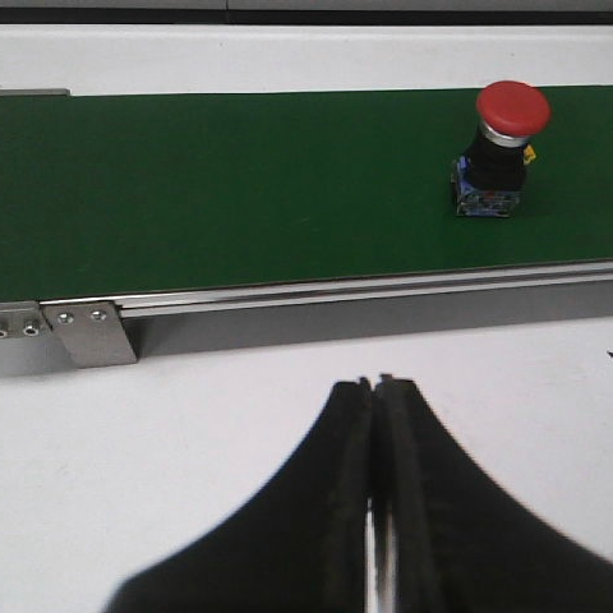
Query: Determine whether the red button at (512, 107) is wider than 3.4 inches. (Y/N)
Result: N
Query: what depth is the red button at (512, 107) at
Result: About 32.1 centimetres from the camera.
